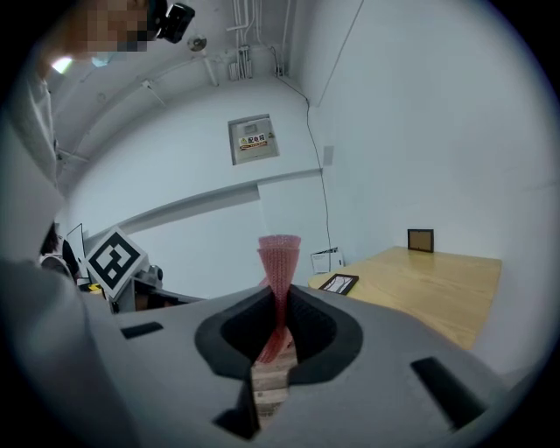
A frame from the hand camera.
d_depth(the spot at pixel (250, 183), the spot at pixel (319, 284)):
0.69 m
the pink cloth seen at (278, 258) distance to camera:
0.10 m
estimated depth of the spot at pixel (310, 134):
1.23 m
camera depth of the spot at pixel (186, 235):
1.23 m
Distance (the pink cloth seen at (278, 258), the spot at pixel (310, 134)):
1.50 m
